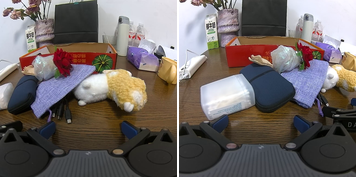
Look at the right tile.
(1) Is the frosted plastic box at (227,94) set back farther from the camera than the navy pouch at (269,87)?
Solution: No
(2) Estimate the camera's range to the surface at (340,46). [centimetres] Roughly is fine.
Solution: About 42 centimetres from the camera.
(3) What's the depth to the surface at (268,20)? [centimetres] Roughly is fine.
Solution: Maybe 48 centimetres.
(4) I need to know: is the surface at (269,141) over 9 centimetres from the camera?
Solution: Yes
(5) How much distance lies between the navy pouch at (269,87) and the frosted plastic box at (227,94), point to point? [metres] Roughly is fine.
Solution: Somewhere around 0.07 metres.
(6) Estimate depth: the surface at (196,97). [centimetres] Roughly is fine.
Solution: Depth: 18 centimetres.
